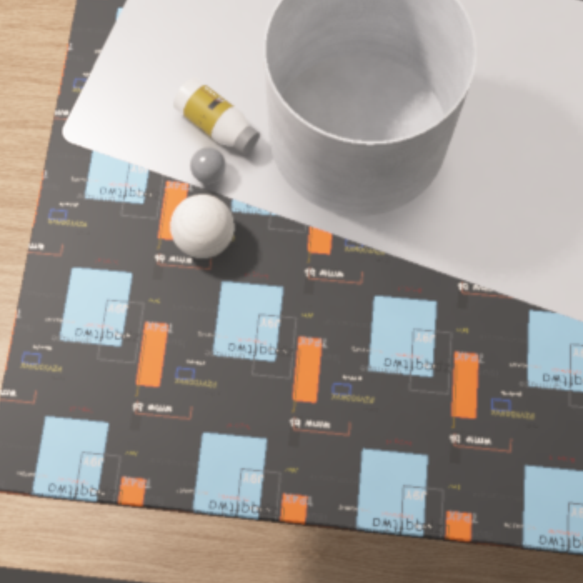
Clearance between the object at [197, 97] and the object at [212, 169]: 0.010 meters
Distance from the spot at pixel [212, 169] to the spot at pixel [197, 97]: 0.084 meters
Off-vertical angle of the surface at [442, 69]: 1 degree
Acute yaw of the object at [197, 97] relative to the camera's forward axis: 49 degrees
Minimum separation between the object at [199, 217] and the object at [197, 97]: 0.066 meters
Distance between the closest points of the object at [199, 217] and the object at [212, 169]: 0.025 meters
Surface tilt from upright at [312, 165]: 1 degree
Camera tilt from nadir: 18 degrees
